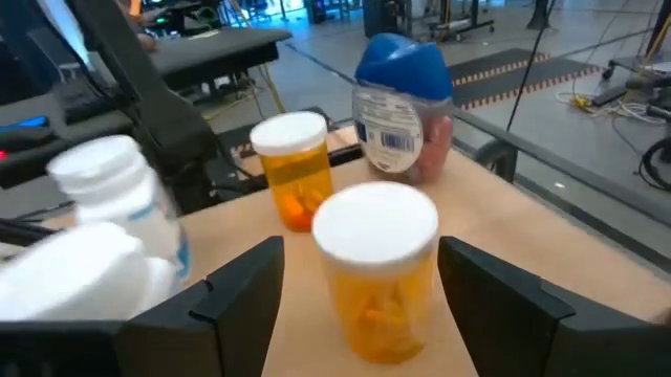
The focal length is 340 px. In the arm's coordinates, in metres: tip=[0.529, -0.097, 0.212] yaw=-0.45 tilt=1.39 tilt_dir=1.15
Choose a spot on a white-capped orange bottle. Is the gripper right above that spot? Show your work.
White-capped orange bottle: at (374, 273)
Spot straight below the gripper: (369, 277)
Offset right in the image ≈ 0.002 m
Offset up in the image ≈ 0.000 m
Image right, in the arm's axes = (cos(yaw), sin(yaw)) = (cos(-0.45), sin(-0.45)) = (0.900, -0.435)
Image up, in the arm's axes = (-sin(yaw), cos(yaw)) = (0.435, 0.900)
Move = offset right × image right + offset up × image up = 0.002 × (0.900, -0.435) + 0.000 × (0.435, 0.900) = (0.002, -0.001) m
New position = tip + move = (0.529, -0.097) + (0.002, -0.001) = (0.531, -0.098) m
Distance to move = √(0.002² + (-0.001)²) = 0.002 m
Lined up (within 0.02 m)? 0.002 < 0.02, so yes
